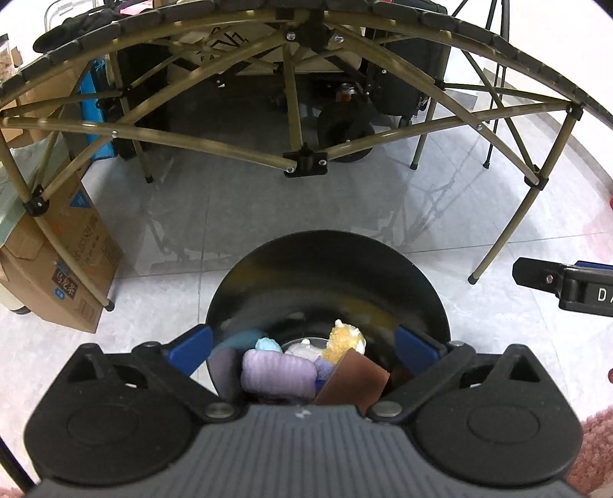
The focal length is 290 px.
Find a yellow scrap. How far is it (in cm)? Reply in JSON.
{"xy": [343, 339], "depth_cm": 40.5}
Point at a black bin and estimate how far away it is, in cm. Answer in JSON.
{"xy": [330, 264], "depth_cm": 33.3}
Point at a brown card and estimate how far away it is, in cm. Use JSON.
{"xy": [354, 379], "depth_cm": 34.5}
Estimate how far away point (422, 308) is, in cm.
27.6
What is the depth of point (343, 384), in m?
0.341
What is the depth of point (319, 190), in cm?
74.7
